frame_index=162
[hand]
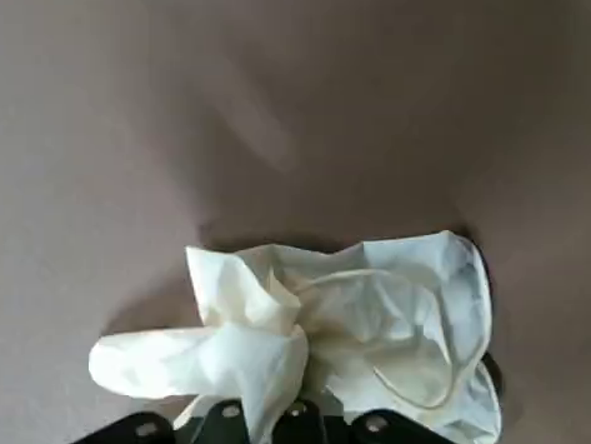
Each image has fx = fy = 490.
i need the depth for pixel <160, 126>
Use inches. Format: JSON {"result_in": 5.5}
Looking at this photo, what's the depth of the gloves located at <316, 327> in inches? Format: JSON {"result_in": 5.7}
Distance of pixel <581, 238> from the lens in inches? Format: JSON {"result_in": 5.8}
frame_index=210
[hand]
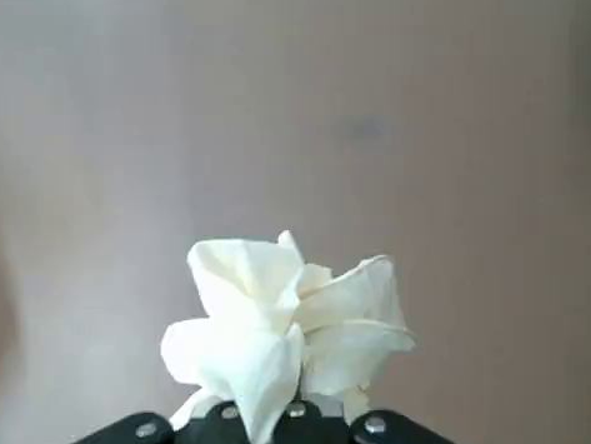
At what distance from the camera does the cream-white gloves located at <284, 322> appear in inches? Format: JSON {"result_in": 5.5}
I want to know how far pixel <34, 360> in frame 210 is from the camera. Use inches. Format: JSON {"result_in": 21.8}
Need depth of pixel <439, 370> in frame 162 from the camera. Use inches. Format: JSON {"result_in": 6.0}
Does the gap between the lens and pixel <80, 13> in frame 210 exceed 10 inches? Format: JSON {"result": true}
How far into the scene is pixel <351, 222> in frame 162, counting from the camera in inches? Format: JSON {"result_in": 5.8}
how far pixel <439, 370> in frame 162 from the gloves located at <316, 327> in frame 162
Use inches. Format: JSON {"result_in": 1.6}
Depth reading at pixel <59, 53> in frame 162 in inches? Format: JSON {"result_in": 5.3}
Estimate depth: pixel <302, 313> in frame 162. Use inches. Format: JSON {"result_in": 5.7}
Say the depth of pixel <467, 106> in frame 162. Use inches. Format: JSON {"result_in": 5.4}
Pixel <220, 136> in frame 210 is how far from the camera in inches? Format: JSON {"result_in": 18.5}
